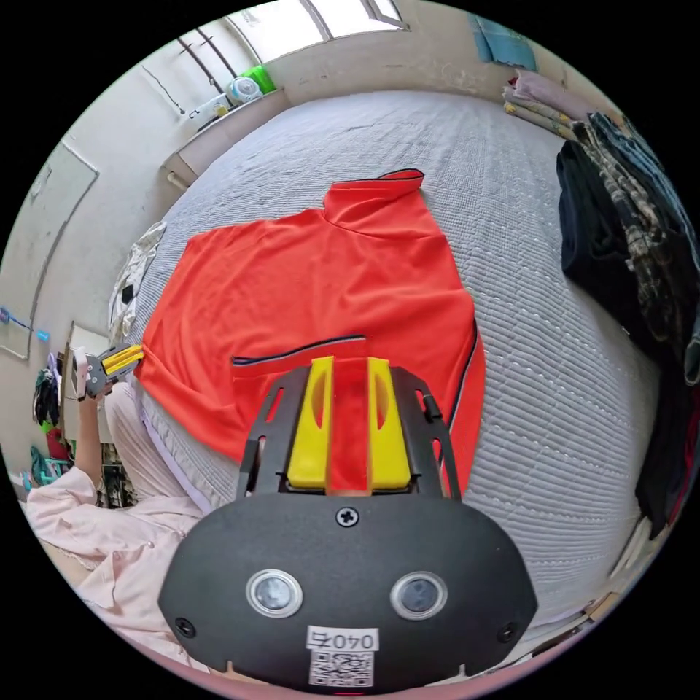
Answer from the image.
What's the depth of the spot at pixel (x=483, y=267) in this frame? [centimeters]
20.3 cm
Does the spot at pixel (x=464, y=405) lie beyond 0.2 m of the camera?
No
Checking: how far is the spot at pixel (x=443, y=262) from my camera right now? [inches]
8.2 in
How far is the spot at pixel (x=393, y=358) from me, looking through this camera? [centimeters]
18.7 cm
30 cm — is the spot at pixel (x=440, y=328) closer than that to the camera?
Yes
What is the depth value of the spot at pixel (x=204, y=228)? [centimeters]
42.3 cm
